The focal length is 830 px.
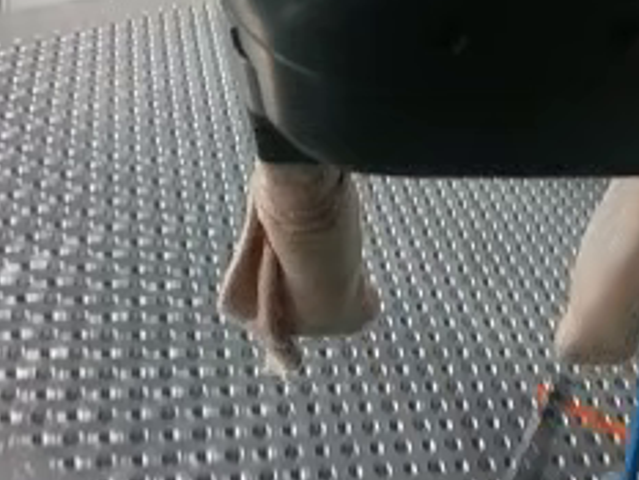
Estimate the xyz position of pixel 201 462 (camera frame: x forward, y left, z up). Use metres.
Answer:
(0.397, 0.054, -0.104)

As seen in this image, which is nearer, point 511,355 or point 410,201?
point 511,355

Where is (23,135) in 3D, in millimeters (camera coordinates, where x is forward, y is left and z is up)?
(602, 199, 71)

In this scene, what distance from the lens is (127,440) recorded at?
39.9cm

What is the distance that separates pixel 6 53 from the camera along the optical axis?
0.697 m

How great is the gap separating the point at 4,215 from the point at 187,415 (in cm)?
19.1

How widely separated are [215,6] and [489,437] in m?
0.588

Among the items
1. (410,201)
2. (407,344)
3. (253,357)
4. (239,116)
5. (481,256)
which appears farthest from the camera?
(239,116)

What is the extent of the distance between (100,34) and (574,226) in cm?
44.1

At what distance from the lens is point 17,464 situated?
0.379 meters

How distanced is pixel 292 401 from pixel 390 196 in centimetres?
23.7

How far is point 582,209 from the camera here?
67.3 centimetres

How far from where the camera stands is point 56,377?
0.424m

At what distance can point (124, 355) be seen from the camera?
0.445 meters

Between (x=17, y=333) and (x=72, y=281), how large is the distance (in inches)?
1.92

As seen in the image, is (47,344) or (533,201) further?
(533,201)

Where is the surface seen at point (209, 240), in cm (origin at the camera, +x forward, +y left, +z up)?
(54.0, 6.9, 0.0)

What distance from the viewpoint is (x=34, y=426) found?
1.305 ft

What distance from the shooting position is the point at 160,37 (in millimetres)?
785

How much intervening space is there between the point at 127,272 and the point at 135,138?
0.158 m

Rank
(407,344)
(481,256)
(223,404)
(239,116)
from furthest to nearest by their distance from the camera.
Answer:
(239,116) → (481,256) → (407,344) → (223,404)

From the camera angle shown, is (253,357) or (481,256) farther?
(481,256)

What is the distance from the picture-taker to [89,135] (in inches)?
24.36
